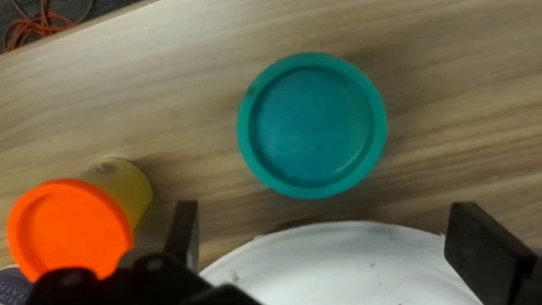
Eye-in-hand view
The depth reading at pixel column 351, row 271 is 23.1cm.
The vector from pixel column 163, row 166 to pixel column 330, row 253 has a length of 9.0cm.
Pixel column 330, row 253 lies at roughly 21.2cm from the camera.
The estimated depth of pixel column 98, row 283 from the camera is 10.6cm.
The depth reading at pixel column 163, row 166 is 22.7cm.
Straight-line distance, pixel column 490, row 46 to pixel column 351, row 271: 11.8cm.
